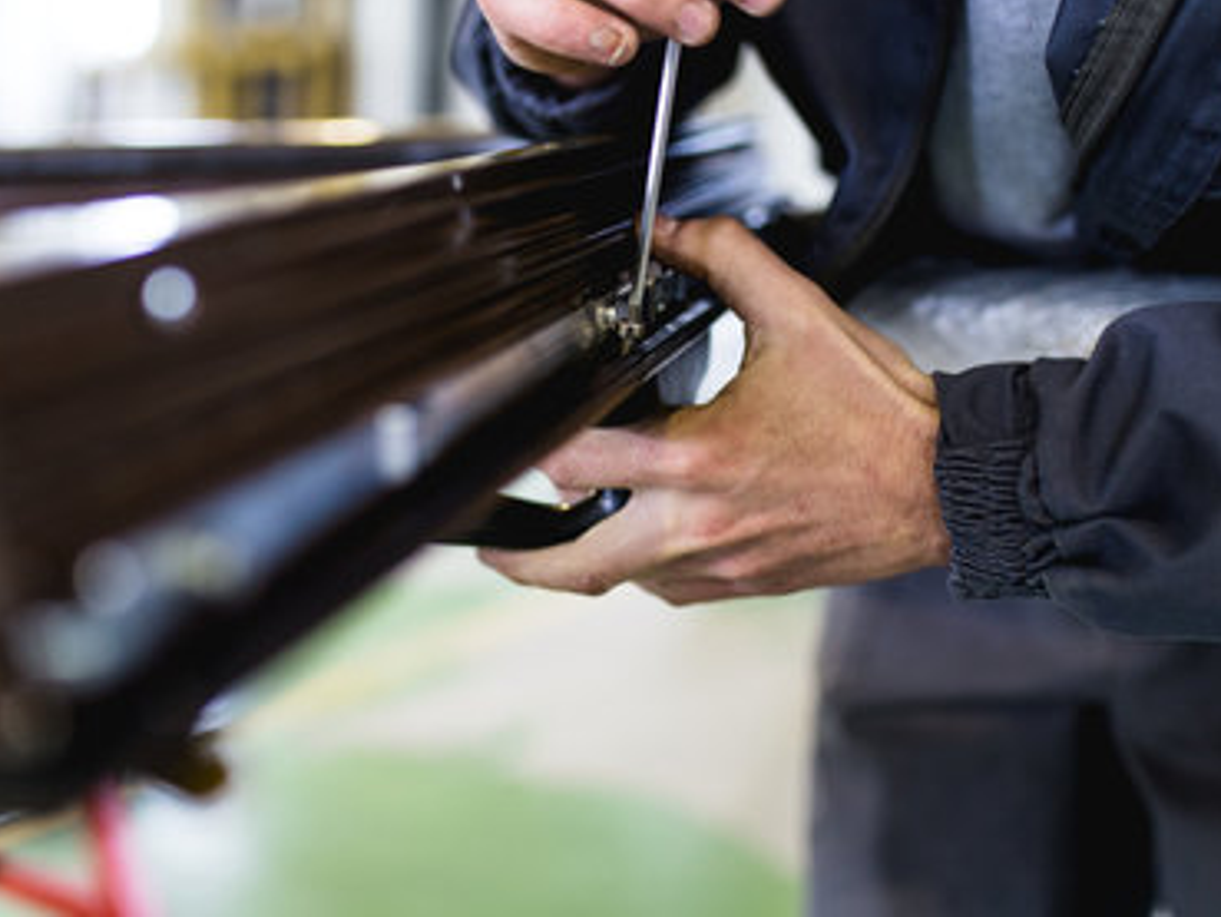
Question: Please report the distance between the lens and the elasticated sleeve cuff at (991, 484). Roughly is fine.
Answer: 59 cm

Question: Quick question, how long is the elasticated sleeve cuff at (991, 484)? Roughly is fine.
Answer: 8 cm

